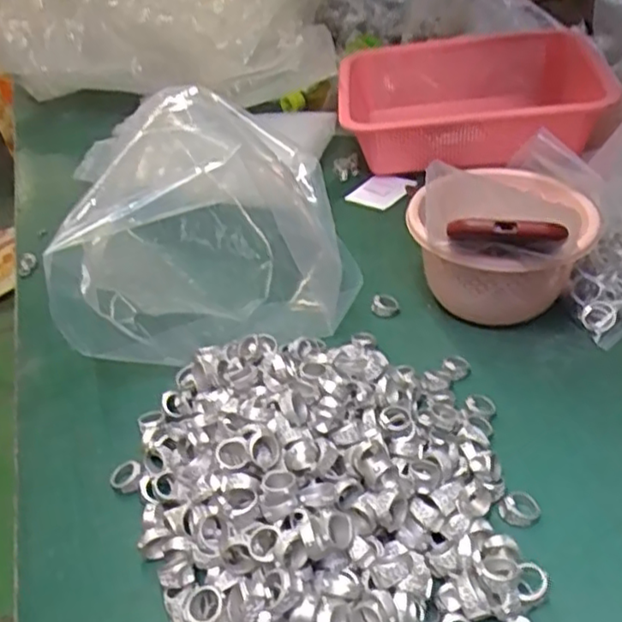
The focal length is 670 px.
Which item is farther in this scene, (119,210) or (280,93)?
(280,93)

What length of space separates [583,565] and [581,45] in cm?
64.6

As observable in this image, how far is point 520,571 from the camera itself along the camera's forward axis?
371mm

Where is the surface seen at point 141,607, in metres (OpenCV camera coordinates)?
(-0.099, 0.174, 0.392)

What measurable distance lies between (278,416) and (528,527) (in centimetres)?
16.9

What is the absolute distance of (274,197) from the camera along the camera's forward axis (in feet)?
1.988

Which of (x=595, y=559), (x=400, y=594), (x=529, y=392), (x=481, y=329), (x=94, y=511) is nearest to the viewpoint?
(x=400, y=594)

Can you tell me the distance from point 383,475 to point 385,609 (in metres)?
0.079

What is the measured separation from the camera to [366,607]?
0.348 m

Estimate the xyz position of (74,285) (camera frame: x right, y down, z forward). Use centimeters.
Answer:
(-17.3, -1.8, 48.7)

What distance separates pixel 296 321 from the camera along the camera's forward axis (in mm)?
581

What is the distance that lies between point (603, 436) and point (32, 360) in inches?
17.88

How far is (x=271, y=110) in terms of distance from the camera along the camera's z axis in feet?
2.888

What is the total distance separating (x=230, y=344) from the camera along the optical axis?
0.522 metres

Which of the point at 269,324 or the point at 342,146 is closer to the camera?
the point at 269,324

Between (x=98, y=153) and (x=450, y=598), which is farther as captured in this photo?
(x=98, y=153)

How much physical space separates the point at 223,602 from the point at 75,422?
213 mm

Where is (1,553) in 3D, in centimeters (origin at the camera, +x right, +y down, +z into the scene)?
(-57.5, 45.1, 124.1)

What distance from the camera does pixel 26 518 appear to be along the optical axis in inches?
17.59

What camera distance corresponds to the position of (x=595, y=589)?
0.384m

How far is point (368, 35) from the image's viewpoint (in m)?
1.049

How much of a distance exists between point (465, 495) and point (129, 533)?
0.216 meters

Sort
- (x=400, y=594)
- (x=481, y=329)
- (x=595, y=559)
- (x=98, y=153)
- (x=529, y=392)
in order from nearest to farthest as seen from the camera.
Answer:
(x=400, y=594), (x=595, y=559), (x=529, y=392), (x=481, y=329), (x=98, y=153)
